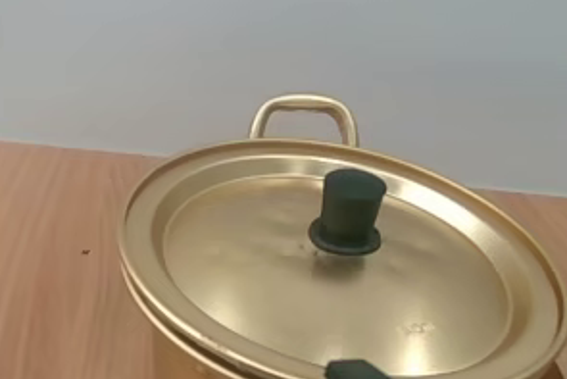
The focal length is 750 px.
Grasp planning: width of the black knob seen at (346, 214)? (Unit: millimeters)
approx. 21 mm
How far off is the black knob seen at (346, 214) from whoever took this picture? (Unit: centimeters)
approx. 26.9 cm
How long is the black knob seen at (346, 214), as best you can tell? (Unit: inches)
approx. 1.3 in
